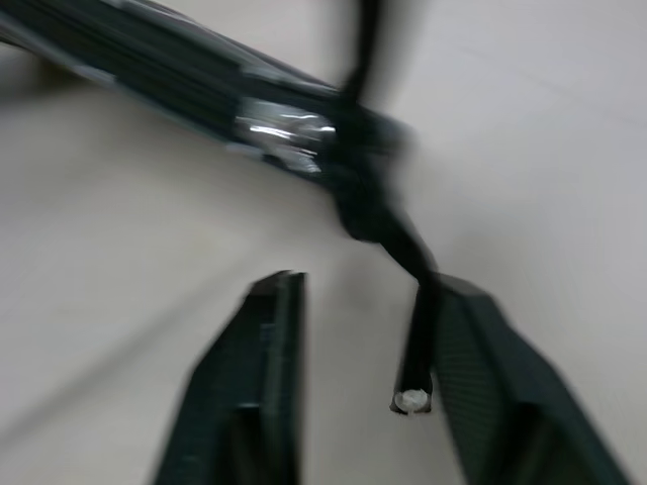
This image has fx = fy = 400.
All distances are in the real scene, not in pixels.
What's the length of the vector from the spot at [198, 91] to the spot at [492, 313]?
11.3 cm

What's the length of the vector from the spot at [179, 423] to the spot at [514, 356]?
5.4 cm

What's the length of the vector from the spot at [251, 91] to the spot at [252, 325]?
7.8 cm

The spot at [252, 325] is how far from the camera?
7.0 cm

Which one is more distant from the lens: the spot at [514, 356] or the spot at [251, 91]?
the spot at [251, 91]

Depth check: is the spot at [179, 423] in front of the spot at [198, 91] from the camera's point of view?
yes

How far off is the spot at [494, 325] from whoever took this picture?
7.1 cm

